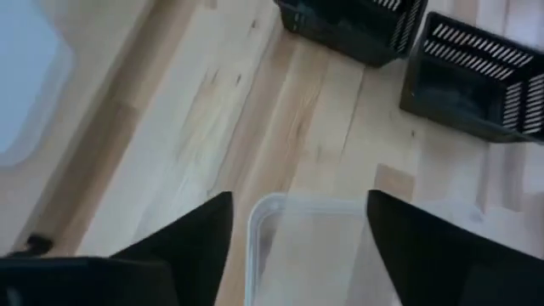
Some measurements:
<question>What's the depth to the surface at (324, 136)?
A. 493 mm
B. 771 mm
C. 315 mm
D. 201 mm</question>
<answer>C</answer>
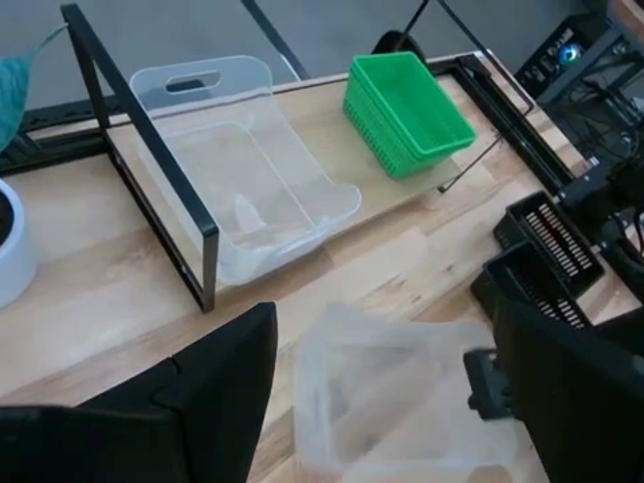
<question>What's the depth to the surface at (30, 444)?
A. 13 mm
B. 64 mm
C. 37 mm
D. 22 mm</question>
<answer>C</answer>
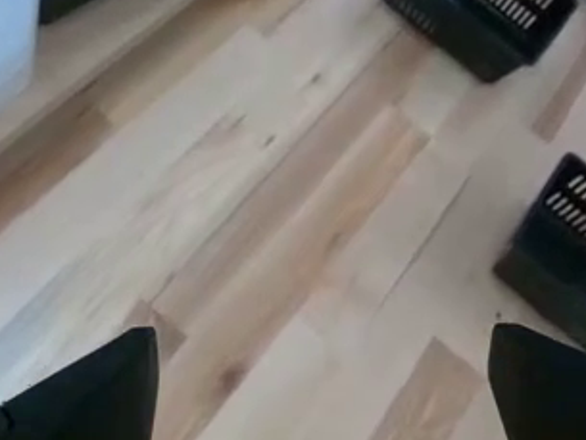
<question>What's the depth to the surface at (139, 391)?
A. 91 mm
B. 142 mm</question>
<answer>A</answer>
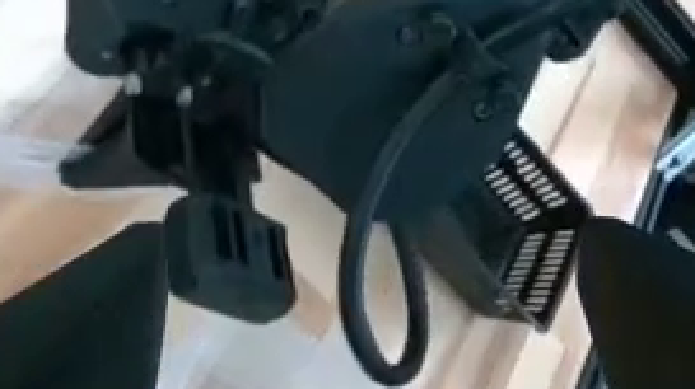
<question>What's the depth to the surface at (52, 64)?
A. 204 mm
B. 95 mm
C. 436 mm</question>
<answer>C</answer>
